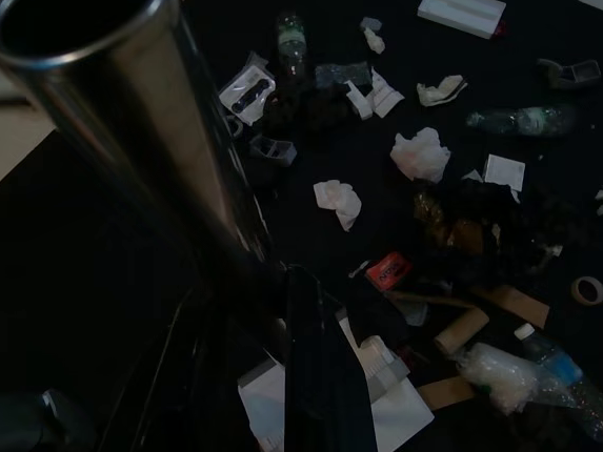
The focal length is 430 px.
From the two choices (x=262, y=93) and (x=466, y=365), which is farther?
(x=262, y=93)

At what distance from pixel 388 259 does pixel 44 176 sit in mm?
592

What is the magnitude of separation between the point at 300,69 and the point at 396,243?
1.121 ft

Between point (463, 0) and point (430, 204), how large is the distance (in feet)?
1.53

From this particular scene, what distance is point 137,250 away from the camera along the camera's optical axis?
26.26 inches

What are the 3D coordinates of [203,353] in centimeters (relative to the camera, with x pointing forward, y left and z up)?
(7.5, 1.7, -2.3)

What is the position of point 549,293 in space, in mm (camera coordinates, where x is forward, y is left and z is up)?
(613, -358, -98)

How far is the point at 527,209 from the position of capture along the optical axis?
25.77 inches

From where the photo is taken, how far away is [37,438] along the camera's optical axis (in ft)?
1.08

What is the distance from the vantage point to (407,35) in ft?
2.59

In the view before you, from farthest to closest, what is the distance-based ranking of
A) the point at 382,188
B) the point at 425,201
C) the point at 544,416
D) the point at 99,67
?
the point at 382,188 > the point at 425,201 > the point at 544,416 > the point at 99,67

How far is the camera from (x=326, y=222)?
0.66 metres

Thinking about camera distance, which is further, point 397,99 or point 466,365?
point 397,99

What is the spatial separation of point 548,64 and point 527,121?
14.3cm

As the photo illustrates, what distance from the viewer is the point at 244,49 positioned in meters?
0.79

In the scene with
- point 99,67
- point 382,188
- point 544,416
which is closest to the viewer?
point 99,67

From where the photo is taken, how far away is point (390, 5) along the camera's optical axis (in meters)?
0.82

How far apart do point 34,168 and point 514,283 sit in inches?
31.48

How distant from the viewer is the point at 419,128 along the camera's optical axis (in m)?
0.72

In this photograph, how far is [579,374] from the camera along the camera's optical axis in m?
0.54

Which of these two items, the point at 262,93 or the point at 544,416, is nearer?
the point at 544,416

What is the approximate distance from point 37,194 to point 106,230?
14.7cm

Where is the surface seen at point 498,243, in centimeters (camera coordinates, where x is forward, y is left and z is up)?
(58.0, -26.8, -2.4)
